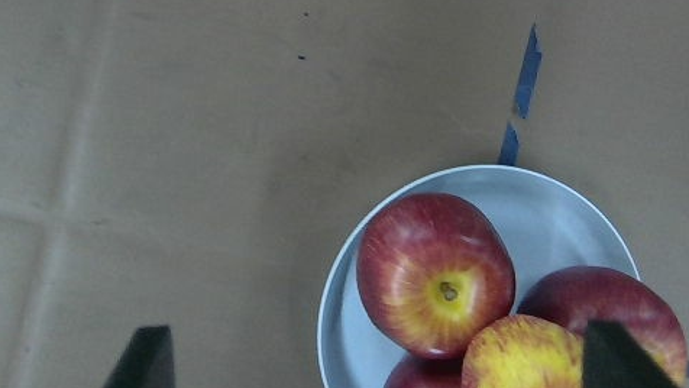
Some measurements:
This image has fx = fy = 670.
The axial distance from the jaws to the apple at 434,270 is 0.14 m.
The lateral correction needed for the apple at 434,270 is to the right.
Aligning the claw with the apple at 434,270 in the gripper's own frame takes 0.04 m to the right and 0.04 m down.
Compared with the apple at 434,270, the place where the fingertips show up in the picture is lower.
